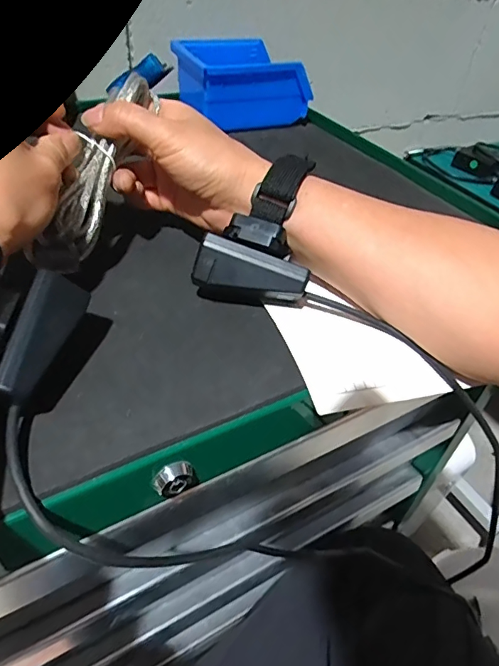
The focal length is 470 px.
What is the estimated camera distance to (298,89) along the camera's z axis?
1.797 ft

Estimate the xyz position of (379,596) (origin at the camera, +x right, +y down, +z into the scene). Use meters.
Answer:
(0.109, 0.221, 0.399)

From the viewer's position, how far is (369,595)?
0.400 meters

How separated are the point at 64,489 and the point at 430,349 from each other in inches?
8.53

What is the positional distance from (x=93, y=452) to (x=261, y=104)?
0.459m

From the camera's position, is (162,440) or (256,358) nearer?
(162,440)

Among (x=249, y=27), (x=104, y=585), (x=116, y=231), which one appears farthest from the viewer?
(x=249, y=27)

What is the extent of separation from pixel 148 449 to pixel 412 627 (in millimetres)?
306

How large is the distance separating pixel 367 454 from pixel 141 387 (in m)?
0.241

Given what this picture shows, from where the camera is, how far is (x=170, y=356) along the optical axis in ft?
0.901

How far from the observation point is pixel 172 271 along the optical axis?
13.55 inches

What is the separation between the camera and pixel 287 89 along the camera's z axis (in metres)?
0.542

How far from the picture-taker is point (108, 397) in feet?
0.814

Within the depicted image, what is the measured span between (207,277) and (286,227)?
61 mm

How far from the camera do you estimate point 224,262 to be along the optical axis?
29.0 centimetres

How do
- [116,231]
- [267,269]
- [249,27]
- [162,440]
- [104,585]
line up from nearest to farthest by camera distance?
[162,440] → [267,269] → [104,585] → [116,231] → [249,27]

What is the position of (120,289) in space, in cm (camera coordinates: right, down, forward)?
(-8.7, -2.9, 32.1)

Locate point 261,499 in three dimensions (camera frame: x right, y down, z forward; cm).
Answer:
(1.0, 13.3, 38.0)

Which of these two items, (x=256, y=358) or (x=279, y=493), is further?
(x=279, y=493)

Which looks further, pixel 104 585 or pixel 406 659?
pixel 406 659

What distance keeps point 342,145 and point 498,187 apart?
1.289 feet

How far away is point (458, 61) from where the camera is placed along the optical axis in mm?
880

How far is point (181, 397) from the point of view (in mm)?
249
